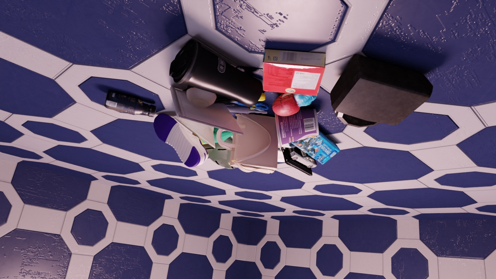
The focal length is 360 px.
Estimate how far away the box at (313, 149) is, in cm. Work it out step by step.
Edge pixels: (291, 143), (339, 150)
True span: about 17.6 cm
Span in pixels = sqrt((339 - 291)^2 + (150 - 143)^2) = 49 px
Depth = focal length * true span / span in pixels = 360 * 17.6 / 49 = 129.3 cm
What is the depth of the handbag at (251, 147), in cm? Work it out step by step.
Edge pixels: (216, 140), (278, 140)
True span: about 19.8 cm
Span in pixels = 278 - 216 = 62 px
Depth = focal length * true span / span in pixels = 360 * 19.8 / 62 = 115.0 cm
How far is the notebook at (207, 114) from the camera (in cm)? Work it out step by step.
Edge pixels: (171, 87), (242, 133)
True span: about 23.7 cm
Span in pixels = sqrt((242 - 171)^2 + (133 - 87)^2) = 85 px
Depth = focal length * true span / span in pixels = 360 * 23.7 / 85 = 100.4 cm
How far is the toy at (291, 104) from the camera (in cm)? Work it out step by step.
Edge pixels: (272, 110), (316, 96)
True span: about 12.9 cm
Span in pixels = sqrt((316 - 272)^2 + (110 - 96)^2) = 46 px
Depth = focal length * true span / span in pixels = 360 * 12.9 / 46 = 101.0 cm
